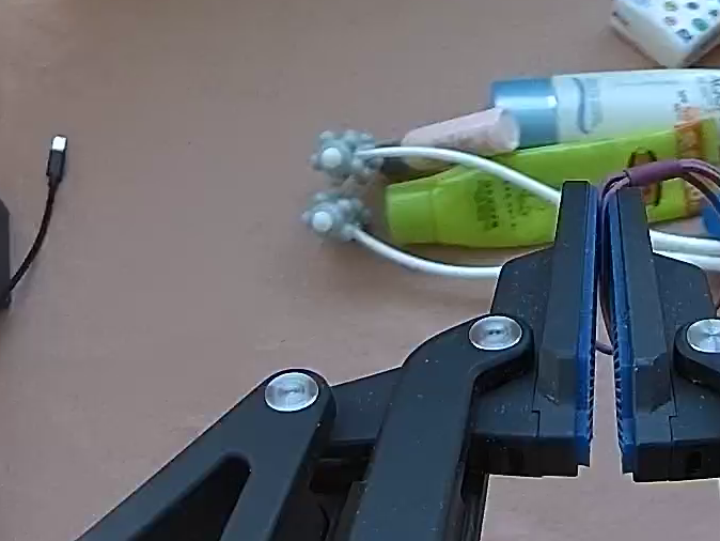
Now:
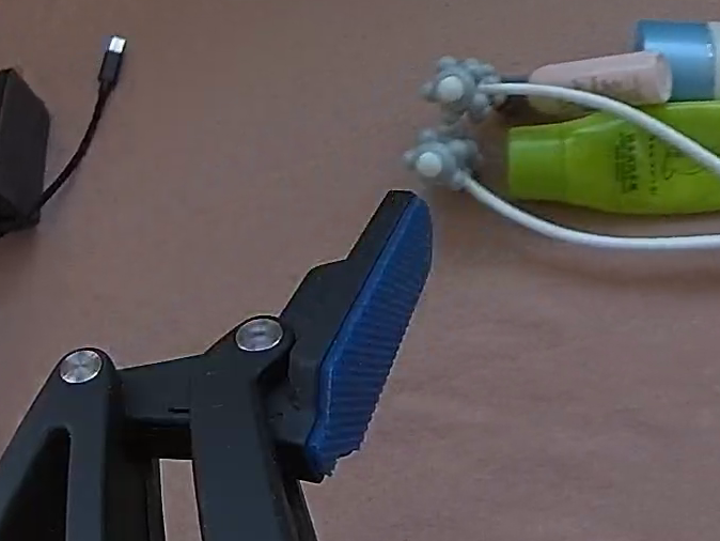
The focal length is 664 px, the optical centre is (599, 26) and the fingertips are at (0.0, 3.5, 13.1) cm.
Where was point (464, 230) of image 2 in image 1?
[357, 274]
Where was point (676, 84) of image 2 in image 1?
[523, 134]
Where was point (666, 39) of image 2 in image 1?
[514, 95]
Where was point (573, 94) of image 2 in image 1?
[435, 152]
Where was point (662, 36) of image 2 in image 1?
[511, 93]
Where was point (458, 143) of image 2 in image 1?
[345, 202]
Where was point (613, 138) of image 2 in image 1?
[472, 185]
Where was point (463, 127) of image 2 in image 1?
[350, 188]
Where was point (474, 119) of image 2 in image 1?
[360, 180]
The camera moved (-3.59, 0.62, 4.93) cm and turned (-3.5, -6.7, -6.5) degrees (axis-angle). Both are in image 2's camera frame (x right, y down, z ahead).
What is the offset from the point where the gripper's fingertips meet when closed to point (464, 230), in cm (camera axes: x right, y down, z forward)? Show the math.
In image 1: (357, 274)
Lens distortion: too large to triangulate
Depth by eye ≈ 25.6 cm
Right of the camera ≈ -5.5 cm
Down from the camera ≈ 8.3 cm
From the fingertips = (right, down, depth) - fingertips = (-5.5, 8.3, 25.6) - (0.0, 3.5, 13.1) = (-5.5, 4.8, 12.5) cm
Would closing now pinch that exact spot? no
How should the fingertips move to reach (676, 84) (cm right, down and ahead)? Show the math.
In image 1: (523, 134)
Lens distortion: small
With the camera's turn undone = (523, 134) rotated by (3.5, 6.7, 6.5) degrees = (592, 87)
Parallax in x = 592 - 676 = -84 px
Pixels from centre = 592 - 599 = -7 px
Depth = (focal length * move right - pixels from centre * move ahead) / parallax = (664 * (-3.59) - (-7) * 4.93) / (-84) = (-2383.76 - (-34.51)) / (-84) = -2349.25 / (-84) = 28.0 cm
Right of the camera = (x - centre x) * depth / focal length = (676 - 599) * 28.0 / 664 = 3.2 cm
Down from the camera = (y - centre y) * depth / focal length = (84 - 26) * 28.0 / 664 = 2.4 cm
From the fingertips = (right, down, depth) - fingertips = (3.2, 2.4, 28.0) - (0.0, 3.5, 13.1) = (3.2, -1.1, 14.9) cm
Would closing now pinch that exact spot? no
